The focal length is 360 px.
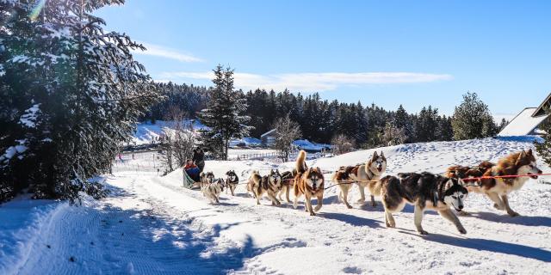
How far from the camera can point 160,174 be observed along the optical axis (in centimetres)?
5366

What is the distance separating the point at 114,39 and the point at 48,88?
2.58m

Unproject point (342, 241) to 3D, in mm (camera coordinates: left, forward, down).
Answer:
(-1176, 6344, 1829)

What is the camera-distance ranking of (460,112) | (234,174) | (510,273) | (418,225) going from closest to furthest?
(510,273), (418,225), (234,174), (460,112)

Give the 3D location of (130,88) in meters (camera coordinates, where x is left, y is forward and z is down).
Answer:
(4.97, 12.32, -1.67)

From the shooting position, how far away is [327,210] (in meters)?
9.75

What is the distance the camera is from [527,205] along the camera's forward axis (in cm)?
778

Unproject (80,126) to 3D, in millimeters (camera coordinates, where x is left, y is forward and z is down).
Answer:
(5081, 9375, -280)

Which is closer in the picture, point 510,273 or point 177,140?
point 510,273

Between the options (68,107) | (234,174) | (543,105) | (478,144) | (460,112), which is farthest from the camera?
(460,112)

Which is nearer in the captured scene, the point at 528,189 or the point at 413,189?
the point at 413,189

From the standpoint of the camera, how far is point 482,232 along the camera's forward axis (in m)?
6.38

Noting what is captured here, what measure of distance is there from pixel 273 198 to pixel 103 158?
19.9 feet

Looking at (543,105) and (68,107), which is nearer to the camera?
(68,107)

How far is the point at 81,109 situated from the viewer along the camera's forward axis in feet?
31.0

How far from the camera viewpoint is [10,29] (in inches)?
389

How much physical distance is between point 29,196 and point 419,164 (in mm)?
15899

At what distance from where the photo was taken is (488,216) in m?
7.31

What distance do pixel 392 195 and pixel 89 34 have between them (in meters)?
9.57

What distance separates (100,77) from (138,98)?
1198 mm

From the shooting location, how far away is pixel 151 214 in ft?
34.5

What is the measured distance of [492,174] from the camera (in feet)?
24.5

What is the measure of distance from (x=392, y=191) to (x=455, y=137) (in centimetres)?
4116
